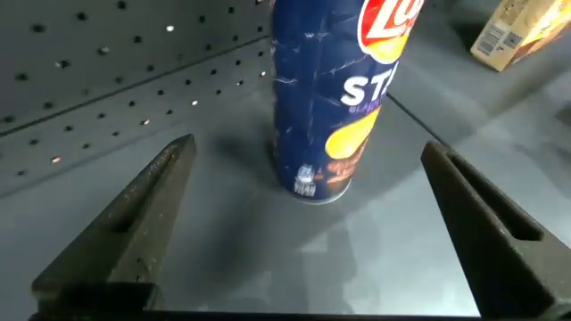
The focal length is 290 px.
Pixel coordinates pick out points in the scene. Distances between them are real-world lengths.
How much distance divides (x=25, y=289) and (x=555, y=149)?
1.466ft

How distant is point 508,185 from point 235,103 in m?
0.258

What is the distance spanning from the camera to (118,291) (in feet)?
0.224

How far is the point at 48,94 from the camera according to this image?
0.189 meters

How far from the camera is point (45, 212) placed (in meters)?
0.225

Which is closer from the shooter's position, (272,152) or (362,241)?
(362,241)

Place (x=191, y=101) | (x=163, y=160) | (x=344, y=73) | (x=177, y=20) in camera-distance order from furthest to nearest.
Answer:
(x=191, y=101)
(x=177, y=20)
(x=344, y=73)
(x=163, y=160)

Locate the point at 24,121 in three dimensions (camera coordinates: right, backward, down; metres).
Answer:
(-0.165, -0.194, -0.032)

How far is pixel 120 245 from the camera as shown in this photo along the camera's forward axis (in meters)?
0.075

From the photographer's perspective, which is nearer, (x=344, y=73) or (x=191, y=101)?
(x=344, y=73)

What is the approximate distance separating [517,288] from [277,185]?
0.184 m

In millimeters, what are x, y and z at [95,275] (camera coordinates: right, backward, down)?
(-41, -67, 23)

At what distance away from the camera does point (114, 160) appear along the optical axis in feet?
0.821

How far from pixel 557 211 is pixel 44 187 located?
1.358 feet

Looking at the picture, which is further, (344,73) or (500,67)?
(500,67)

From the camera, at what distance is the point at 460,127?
0.970 ft

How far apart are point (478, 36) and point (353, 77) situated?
306mm

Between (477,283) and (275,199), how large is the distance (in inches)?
6.43

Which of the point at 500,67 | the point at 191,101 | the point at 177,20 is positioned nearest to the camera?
the point at 177,20

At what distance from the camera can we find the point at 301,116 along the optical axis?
0.171m

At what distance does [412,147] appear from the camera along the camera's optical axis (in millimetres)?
278

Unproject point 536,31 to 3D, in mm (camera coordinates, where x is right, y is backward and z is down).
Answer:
(254, -299, -139)

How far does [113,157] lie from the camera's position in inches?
9.92
